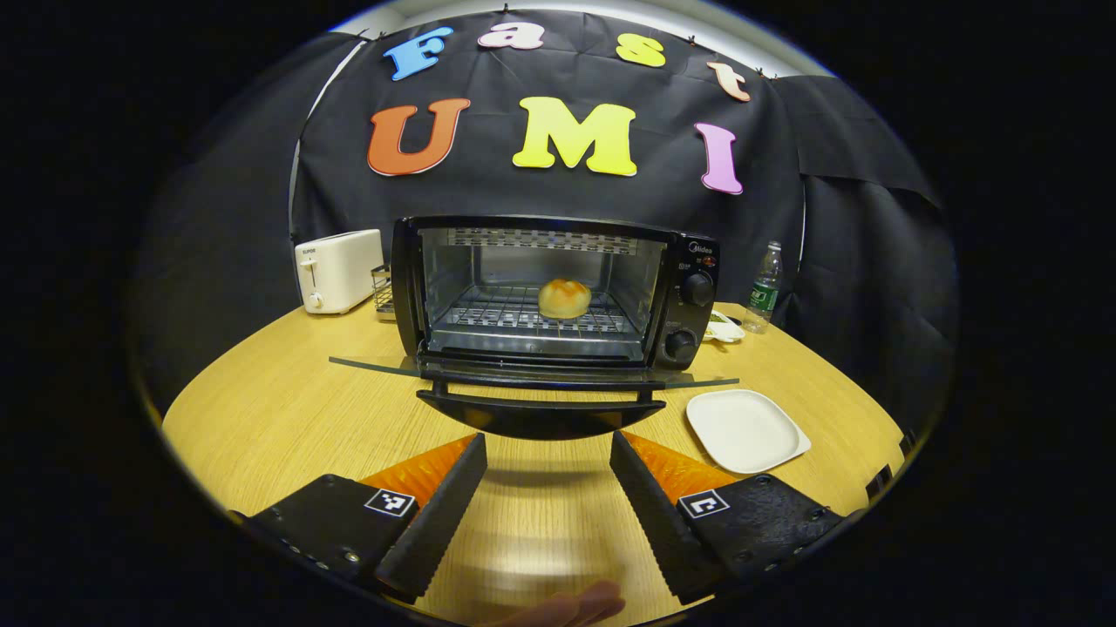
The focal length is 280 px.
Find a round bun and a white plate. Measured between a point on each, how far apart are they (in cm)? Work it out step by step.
Round bun: at (564, 299), depth ~ 33.8 cm
White plate: at (745, 429), depth ~ 21.5 cm
Gap across the image ~ 24.2 cm
Depth gap = 33.8 - 21.5 = 12.3 cm
Distance = sqrt(gap across the image**2 + depth gap**2) = sqrt(24.2**2 + 12.3**2) = 27.1 cm
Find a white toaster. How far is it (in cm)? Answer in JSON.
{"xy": [339, 270], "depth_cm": 37.9}
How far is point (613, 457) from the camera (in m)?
0.136
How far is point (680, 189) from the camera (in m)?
0.649
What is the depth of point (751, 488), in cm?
6.0
